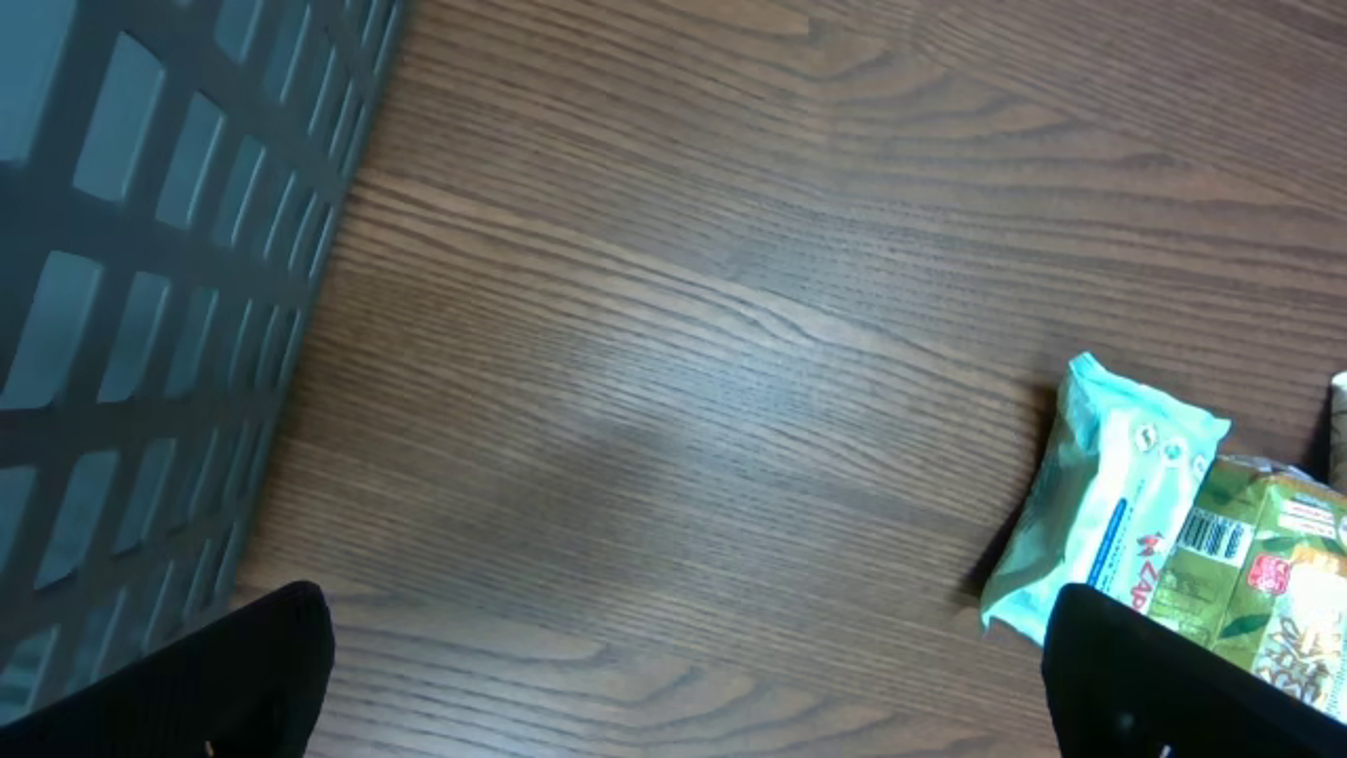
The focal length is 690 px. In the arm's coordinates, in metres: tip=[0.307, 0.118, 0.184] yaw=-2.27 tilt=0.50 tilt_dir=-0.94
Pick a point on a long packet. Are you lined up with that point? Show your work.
Long packet: at (1133, 441)
Spot straight below the gripper: (613, 471)
Gap right in the picture ≈ 0.213 m
Gap up in the picture ≈ 0.016 m
Picture right, in the arm's axes = (cos(yaw), sin(yaw)) = (cos(-2.27), sin(-2.27)) = (-0.644, -0.765)
Picture up, in the arm's axes = (-sin(yaw), cos(yaw)) = (0.765, -0.644)
Move = gap right × picture right + gap up × picture up = 0.213 × (-0.644, -0.765) + 0.016 × (0.765, -0.644) = (-0.125, -0.173) m
Target = tip + move = (0.307, 0.118) + (-0.125, -0.173) = (0.182, -0.055) m
Length of the move = √((-0.125)² + (-0.173)²) = 0.213 m
Lined up (within 0.02 m)? 0.213 ≥ 0.02, so no
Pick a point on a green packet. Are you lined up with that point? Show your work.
Green packet: at (1251, 592)
Spot straight below the gripper: (613, 471)
Gap right in the picture ≈ 0.273 m
Gap up in the picture ≈ -0.050 m
Picture right, in the arm's axes = (cos(yaw), sin(yaw)) = (cos(-2.27), sin(-2.27)) = (-0.644, -0.765)
Picture up, in the arm's axes = (-sin(yaw), cos(yaw)) = (0.765, -0.644)
Move = gap right × picture right + gap up × picture up = 0.273 × (-0.644, -0.765) + (-0.050) × (0.765, -0.644) = (-0.214, -0.177) m
Target = tip + move = (0.307, 0.118) + (-0.214, -0.177) = (0.093, -0.059) m
Length of the move = √((-0.214)² + (-0.177)²) = 0.278 m
Lined up (within 0.02 m)? 0.278 ≥ 0.02, so no
